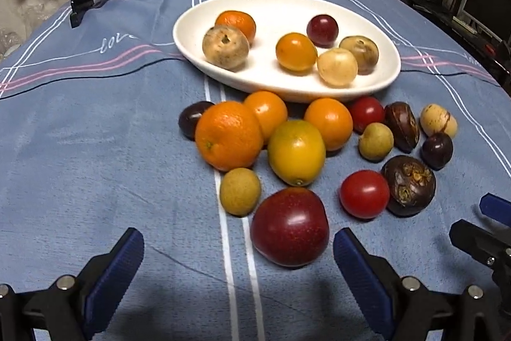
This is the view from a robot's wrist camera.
> If the small red plum located at (322, 30) and the yellow-green citrus located at (296, 151) were towed in a line straight toward the camera, would the yellow-green citrus located at (296, 151) be in front?
yes
> If y coordinates were measured upward from the bottom edge of the photo, which of the brownish round fruit located at (225, 47) or the dark red plum located at (289, 225) would have the larger y?
the brownish round fruit
